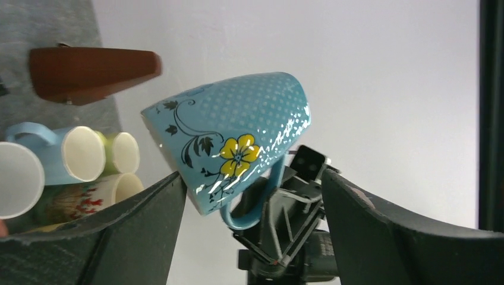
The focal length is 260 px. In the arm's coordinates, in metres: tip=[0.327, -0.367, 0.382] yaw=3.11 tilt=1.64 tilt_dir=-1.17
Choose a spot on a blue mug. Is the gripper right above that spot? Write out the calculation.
Blue mug: pixel (238, 130)
Spot straight below the gripper: (239, 177)
Gap right in the picture ≈ -0.026 m
Gap up in the picture ≈ 0.006 m
Picture right, in the arm's axes = (cos(yaw), sin(yaw)) = (cos(3.11), sin(3.11)) = (-1.000, 0.032)
Picture up, in the arm's axes = (-sin(yaw), cos(yaw)) = (-0.032, -1.000)
Move = gap right × picture right + gap up × picture up = -0.026 × (-1.000, 0.032) + 0.006 × (-0.032, -1.000) = (0.026, -0.007) m
New position = tip + move = (0.327, -0.367) + (0.026, -0.007) = (0.353, -0.374) m
Distance to move = √(0.026² + (-0.007)²) = 0.027 m
Lined up (within 0.02 m)? 0.027 ≥ 0.02, so no
